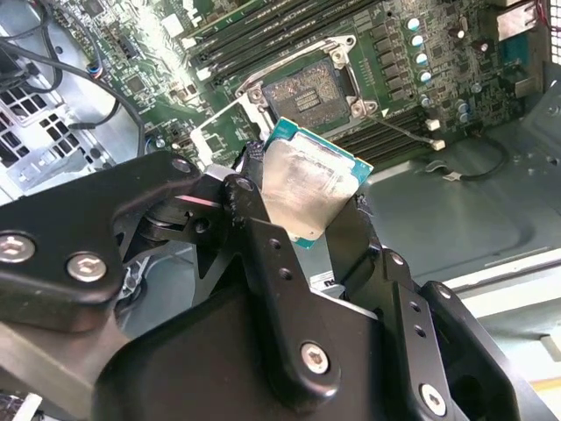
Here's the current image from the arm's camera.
Assess if the spot at (49, 96) is at a larger distance from the camera than the spot at (88, 69).
yes
depth check: the spot at (488, 339) beyond the spot at (431, 140)?
no
How far does the camera sit from the spot at (474, 70)? Measure in centimetres.
27.1 cm
What's the as-the-crow-flies distance from the spot at (49, 96) to the spot at (488, 339)? Measure in centimetres.
36.0 cm
Depth reading at the spot at (385, 98)? Measure in centimetres.
28.6 cm
distance camera the spot at (33, 30)
Measure in centimetres.
25.3 cm
